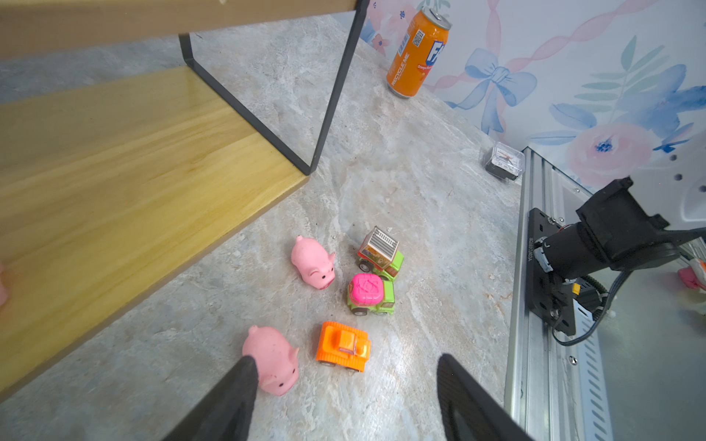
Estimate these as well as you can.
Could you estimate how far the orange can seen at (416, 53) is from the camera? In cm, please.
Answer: 40.5
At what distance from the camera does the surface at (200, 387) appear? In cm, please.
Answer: 17.3
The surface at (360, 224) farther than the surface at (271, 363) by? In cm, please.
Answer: 12.0
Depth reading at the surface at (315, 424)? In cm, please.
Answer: 18.6
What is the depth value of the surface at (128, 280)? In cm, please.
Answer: 17.8
